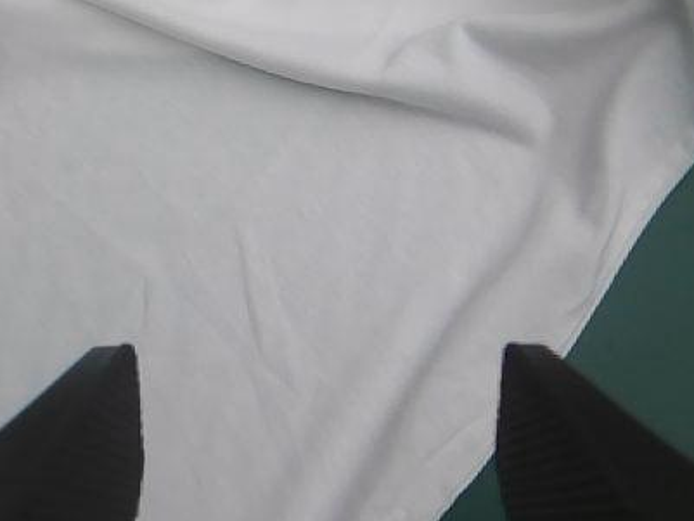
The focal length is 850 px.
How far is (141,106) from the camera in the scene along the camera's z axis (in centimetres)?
39.4

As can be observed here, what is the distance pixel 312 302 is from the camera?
35.9cm

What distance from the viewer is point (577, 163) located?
37.2 centimetres

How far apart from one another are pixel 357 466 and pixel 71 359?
5.13 inches

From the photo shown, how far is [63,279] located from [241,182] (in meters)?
0.091

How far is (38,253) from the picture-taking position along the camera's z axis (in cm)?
38.4

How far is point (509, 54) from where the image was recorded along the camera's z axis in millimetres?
381

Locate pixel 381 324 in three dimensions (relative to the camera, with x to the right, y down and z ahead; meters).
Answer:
(0.014, 0.026, 0.355)

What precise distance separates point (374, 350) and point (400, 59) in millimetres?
131

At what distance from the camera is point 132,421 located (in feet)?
0.387

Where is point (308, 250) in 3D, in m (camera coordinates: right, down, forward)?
(-0.016, -0.004, 0.366)

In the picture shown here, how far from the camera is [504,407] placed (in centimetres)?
12.1

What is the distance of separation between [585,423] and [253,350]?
271 millimetres

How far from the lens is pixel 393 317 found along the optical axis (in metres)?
0.356

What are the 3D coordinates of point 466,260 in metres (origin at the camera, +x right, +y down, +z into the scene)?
(0.050, 0.000, 0.362)

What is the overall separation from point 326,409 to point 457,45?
0.168 metres

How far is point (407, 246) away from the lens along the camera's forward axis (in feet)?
1.192

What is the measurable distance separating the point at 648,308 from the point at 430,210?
0.313 ft
